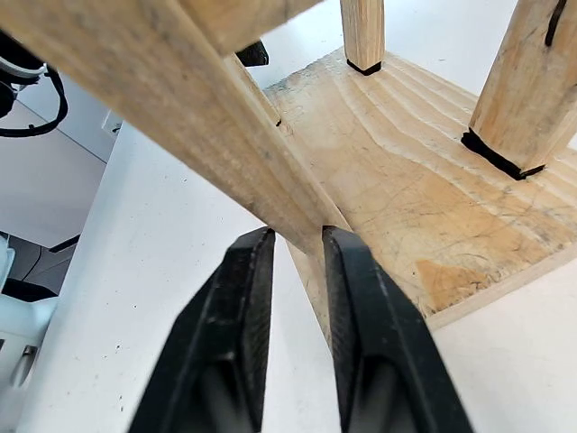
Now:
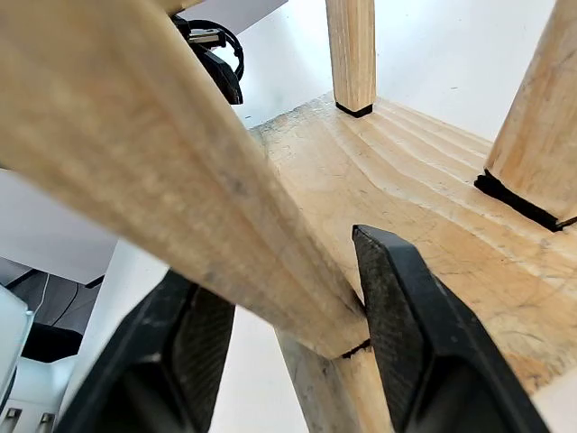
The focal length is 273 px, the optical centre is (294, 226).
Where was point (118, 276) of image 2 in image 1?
[100, 223]
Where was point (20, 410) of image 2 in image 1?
[3, 340]
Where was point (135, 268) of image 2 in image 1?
[119, 215]
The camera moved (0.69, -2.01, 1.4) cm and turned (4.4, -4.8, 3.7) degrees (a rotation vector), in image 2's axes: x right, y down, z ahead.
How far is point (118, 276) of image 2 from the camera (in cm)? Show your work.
Match in image 1: (100, 223)
Lens distortion: small
With the camera's turn undone = (100, 223) rotated by (-4.4, 4.8, -3.7) degrees = (133, 255)
Shift in y = 255 - 276 = -21 px
Pixels from centre = 255 - 226 = 29 px
Depth = (focal length * move down - pixels from centre * move ahead) / shift = (273 * (-2.01) - 29 * 1.4) / (-21) = (-548.73 - 40.6) / (-21) = -589.33 / (-21) = 28.1 cm
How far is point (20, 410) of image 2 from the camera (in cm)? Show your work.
Match in image 1: (3, 340)
Lens distortion: too large to triangulate
Depth ≈ 19.4 cm
